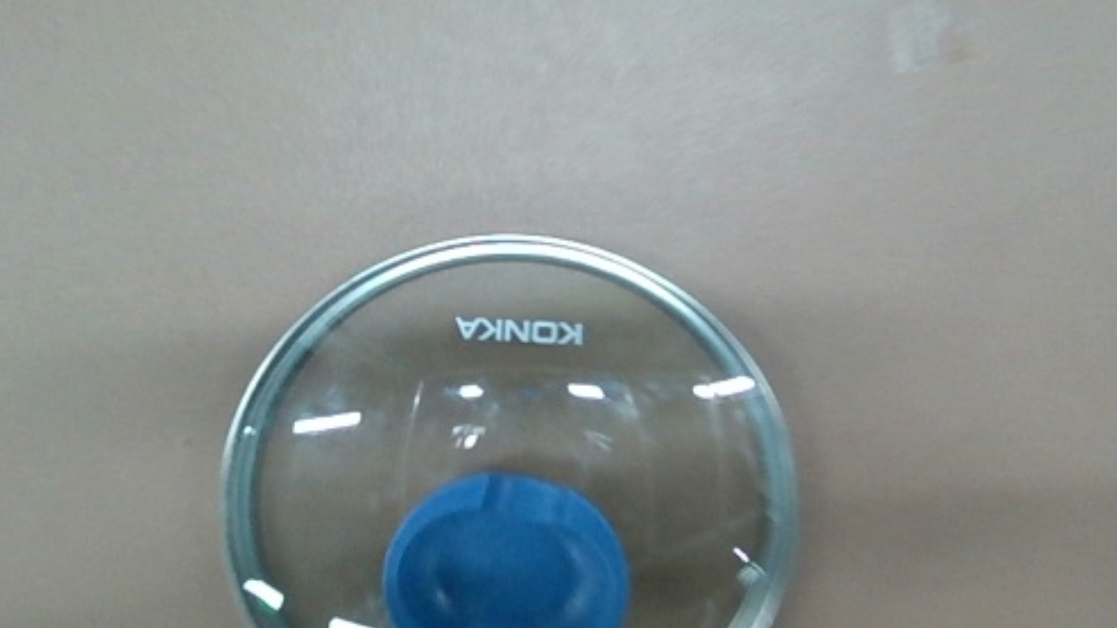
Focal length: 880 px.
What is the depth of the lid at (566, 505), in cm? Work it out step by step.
True span ≈ 17.6 cm
Edges: (228, 523), (794, 493)
Span in pixels = √((794 - 228)² + (523 - 493)²) = 567 px
Depth = focal length · true span / span in pixels = 880 · 17.6 / 567 = 27.3 cm
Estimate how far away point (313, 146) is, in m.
0.253
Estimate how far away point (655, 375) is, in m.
0.271
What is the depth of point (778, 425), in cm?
27.5
